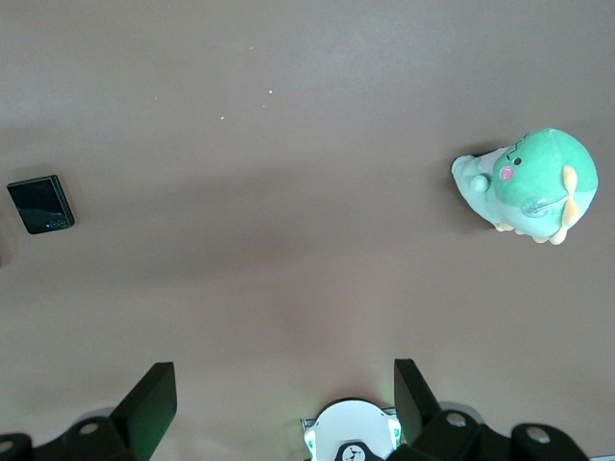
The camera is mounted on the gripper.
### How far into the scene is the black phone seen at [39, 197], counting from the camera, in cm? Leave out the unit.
56.4

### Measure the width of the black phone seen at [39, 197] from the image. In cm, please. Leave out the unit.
7.7

